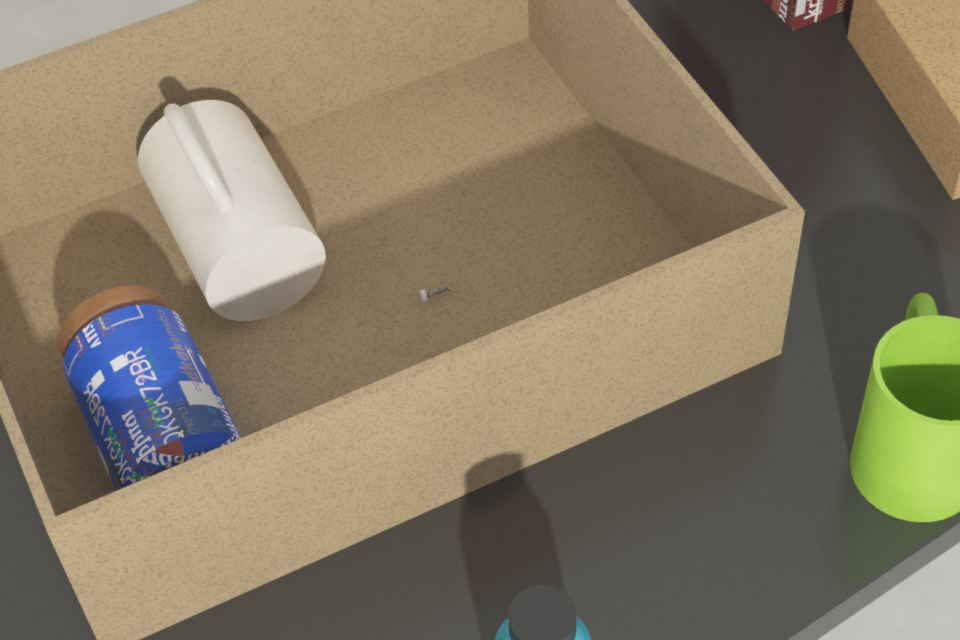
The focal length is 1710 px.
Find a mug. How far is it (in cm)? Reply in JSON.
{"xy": [902, 440], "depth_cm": 83.8}
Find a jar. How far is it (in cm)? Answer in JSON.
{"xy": [141, 384], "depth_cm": 87.0}
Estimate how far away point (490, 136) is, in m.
1.064
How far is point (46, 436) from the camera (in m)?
0.937
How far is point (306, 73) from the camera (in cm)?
104.9
